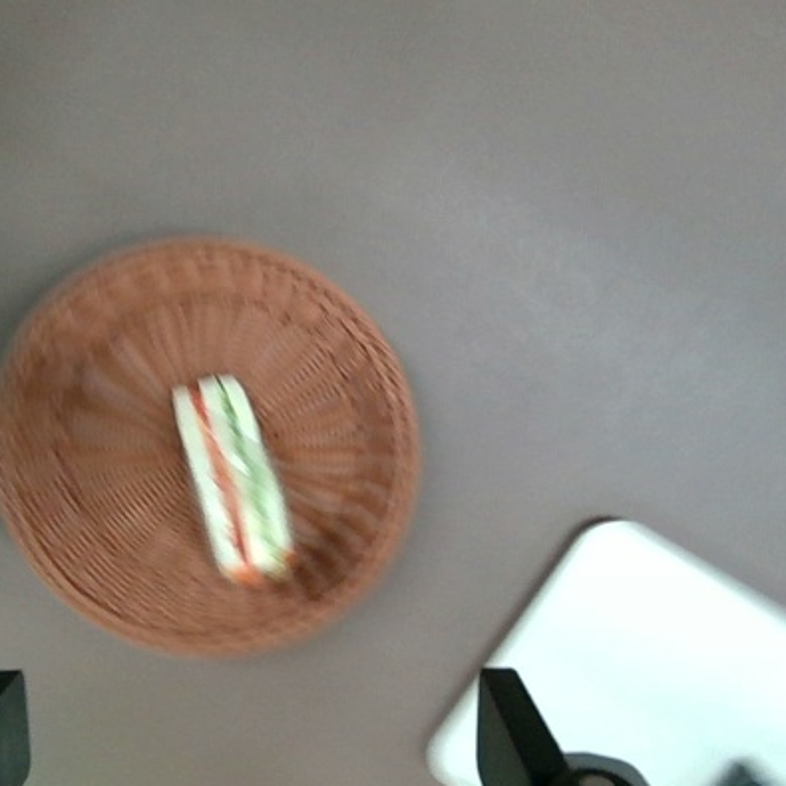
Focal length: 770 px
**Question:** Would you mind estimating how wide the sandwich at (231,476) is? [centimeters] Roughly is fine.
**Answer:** Around 5 cm across.

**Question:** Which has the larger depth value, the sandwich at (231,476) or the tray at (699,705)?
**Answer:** The tray lies farther out.

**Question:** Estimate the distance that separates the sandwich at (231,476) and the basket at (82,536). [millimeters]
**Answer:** It's about 147 mm.

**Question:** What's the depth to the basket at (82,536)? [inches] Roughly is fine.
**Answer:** Looks like 22 in.

